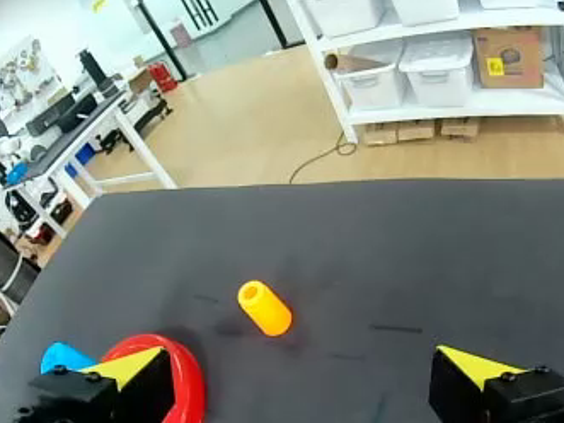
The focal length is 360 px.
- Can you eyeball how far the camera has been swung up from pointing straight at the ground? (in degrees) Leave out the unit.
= 52
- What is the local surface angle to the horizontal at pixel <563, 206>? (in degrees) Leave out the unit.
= 0
